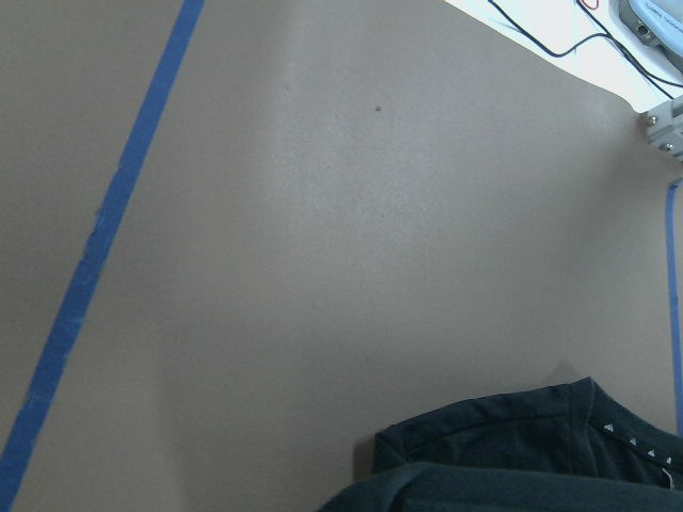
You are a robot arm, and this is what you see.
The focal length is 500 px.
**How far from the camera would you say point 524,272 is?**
Around 0.329 m.

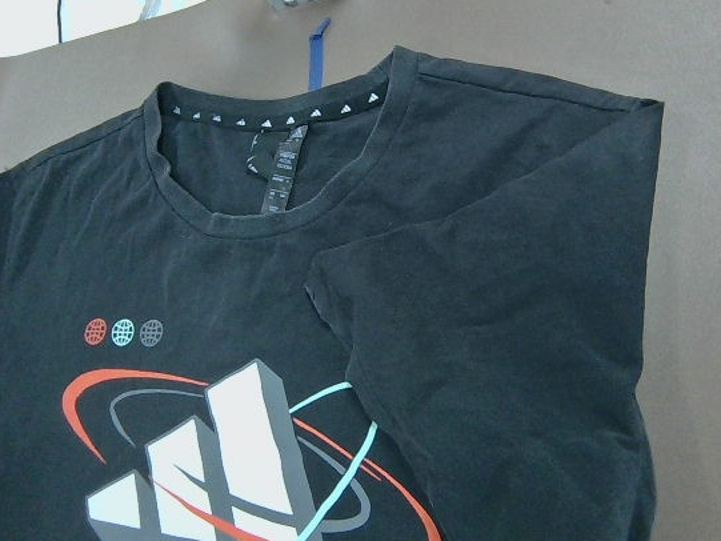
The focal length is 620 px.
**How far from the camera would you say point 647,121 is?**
Around 0.319 m.

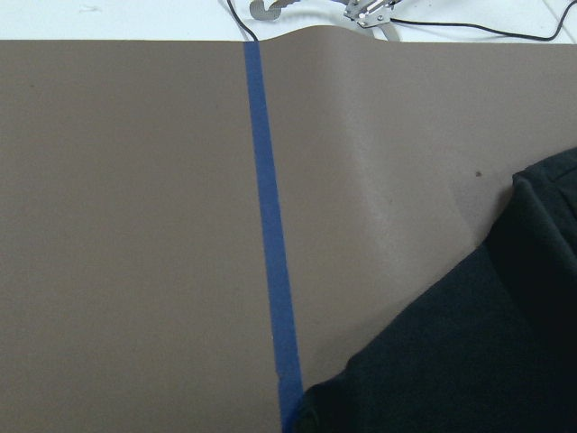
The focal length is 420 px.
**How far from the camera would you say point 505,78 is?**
Around 0.285 m.

